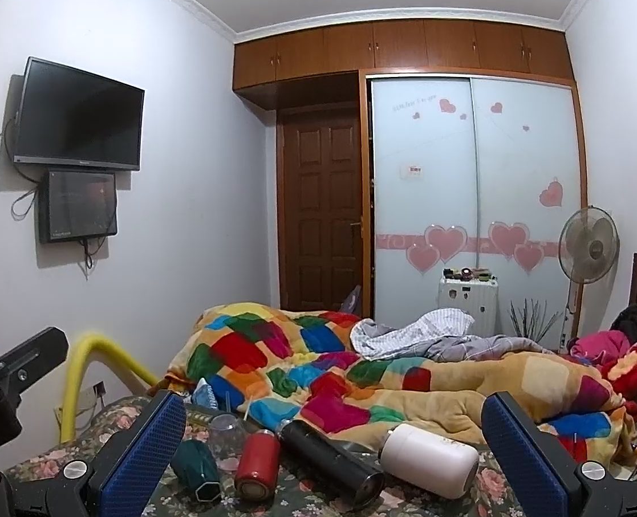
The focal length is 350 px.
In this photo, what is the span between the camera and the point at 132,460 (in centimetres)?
7.4

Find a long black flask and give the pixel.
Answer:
(331,463)

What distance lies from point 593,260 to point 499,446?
6.430ft

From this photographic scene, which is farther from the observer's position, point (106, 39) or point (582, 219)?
point (582, 219)

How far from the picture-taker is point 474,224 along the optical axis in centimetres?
216.1

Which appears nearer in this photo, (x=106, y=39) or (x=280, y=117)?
(x=106, y=39)

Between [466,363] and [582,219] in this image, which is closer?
[466,363]

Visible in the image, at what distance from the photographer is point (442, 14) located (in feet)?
6.533

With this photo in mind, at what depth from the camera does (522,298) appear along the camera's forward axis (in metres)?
2.073

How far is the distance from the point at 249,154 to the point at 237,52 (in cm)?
91.1

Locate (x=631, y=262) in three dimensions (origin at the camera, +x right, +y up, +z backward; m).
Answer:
(1.638, 0.038, -1.313)

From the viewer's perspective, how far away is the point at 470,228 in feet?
7.126

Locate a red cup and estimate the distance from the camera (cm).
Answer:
(257, 464), 44.1 cm

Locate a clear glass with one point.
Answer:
[224, 431]

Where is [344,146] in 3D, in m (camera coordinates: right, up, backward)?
(0.216, 0.974, -2.962)

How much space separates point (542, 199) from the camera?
6.525 feet

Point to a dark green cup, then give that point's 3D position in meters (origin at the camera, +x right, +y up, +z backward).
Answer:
(194, 471), at (-0.185, -0.305, -0.423)

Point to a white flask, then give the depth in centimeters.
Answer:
(428, 459), 41.1 centimeters

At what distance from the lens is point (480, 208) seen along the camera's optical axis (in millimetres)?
2138

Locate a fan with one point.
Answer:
(588, 251)

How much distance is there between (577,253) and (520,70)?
1353mm

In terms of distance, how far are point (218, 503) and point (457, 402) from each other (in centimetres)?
59.4

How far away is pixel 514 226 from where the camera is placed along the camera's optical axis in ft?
6.787
